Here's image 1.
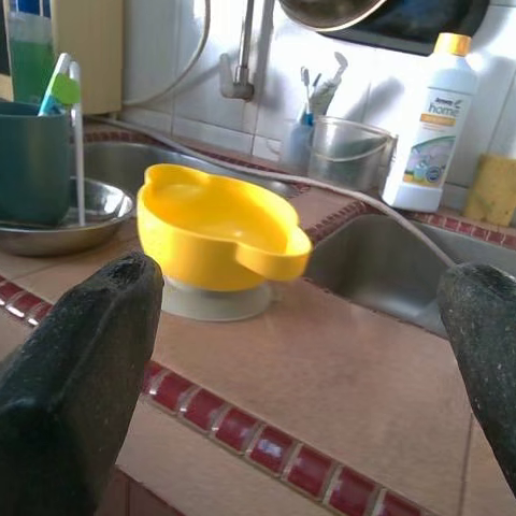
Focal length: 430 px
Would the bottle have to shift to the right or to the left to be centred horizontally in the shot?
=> left
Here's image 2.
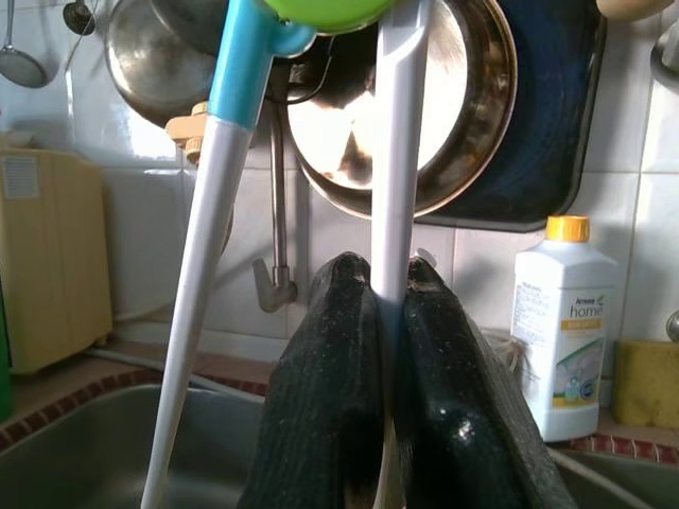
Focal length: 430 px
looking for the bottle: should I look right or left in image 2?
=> right
